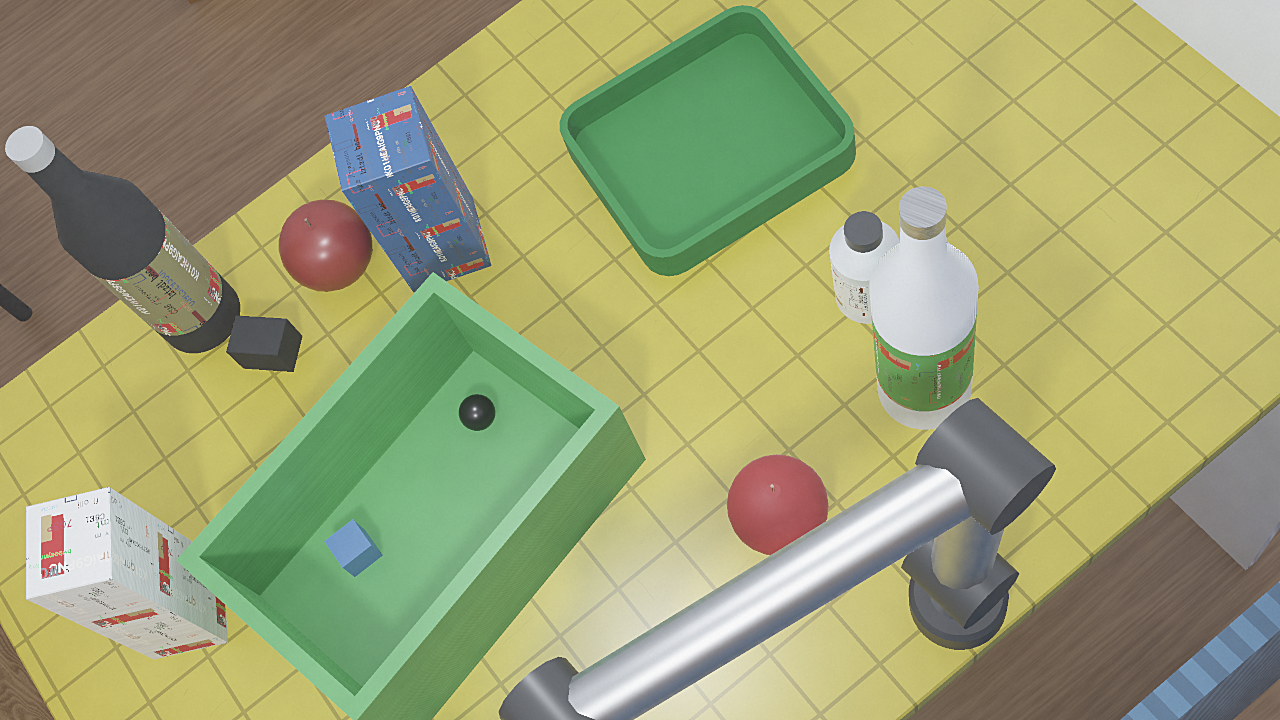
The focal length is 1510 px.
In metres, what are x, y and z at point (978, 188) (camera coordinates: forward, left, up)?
(1.303, -0.291, 0.148)

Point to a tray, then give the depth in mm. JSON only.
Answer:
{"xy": [708, 139], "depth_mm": 1366}

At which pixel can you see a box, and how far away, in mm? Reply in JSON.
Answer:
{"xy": [119, 574], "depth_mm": 1091}

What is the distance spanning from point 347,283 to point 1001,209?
0.573 meters

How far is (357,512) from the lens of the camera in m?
1.280

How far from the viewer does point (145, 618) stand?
1166 mm

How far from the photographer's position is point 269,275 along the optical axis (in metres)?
1.394

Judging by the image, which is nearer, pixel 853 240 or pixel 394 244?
pixel 853 240

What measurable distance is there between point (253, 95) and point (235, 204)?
0.710ft

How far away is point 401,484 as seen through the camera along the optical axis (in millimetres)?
1283

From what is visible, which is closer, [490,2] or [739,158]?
[739,158]

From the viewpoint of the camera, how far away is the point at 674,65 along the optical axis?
139.2cm

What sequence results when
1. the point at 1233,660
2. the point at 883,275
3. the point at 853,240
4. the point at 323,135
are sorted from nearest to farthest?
the point at 1233,660 → the point at 883,275 → the point at 853,240 → the point at 323,135

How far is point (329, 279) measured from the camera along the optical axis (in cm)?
132.5

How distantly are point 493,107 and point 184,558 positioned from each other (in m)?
0.516

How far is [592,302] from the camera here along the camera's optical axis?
4.344ft

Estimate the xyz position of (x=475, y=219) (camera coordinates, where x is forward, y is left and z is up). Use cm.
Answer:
(135.1, 14.7, 12.5)

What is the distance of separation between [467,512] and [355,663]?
0.151 meters

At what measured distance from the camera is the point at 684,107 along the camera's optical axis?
54.50 inches
